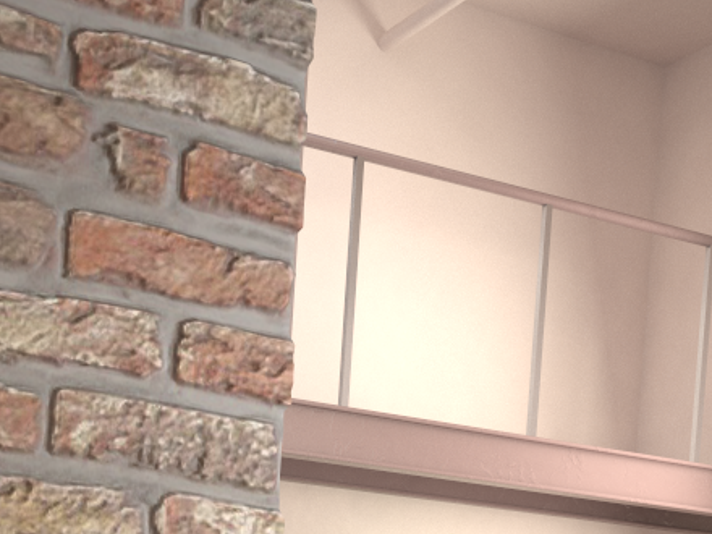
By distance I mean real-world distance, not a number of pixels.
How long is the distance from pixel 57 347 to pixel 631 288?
640 centimetres

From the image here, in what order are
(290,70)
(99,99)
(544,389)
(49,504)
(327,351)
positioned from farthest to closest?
1. (544,389)
2. (327,351)
3. (290,70)
4. (99,99)
5. (49,504)

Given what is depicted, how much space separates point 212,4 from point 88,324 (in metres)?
0.32

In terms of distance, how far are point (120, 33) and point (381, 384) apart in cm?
536

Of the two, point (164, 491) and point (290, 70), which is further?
point (290, 70)

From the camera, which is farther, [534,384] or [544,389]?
[544,389]

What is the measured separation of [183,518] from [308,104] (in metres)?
5.54

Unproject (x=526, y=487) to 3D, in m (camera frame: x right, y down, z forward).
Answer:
(0.70, 0.86, 6.00)

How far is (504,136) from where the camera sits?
7.28m

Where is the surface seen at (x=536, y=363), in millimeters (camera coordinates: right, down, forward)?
(732, 381, 6148)

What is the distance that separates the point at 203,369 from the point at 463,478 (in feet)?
15.0

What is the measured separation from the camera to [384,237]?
6865mm

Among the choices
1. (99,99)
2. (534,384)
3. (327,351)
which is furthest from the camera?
(327,351)

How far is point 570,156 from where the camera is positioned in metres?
7.46

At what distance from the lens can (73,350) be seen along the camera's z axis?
132cm

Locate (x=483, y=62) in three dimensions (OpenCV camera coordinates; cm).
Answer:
(57, -87, 730)

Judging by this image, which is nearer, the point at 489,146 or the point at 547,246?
the point at 547,246

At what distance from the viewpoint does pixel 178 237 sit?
139 centimetres

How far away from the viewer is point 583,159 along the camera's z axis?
7491 millimetres

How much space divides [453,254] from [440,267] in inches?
3.7

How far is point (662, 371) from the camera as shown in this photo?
731 centimetres

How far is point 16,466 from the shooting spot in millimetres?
1274

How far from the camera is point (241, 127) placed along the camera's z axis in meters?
1.45
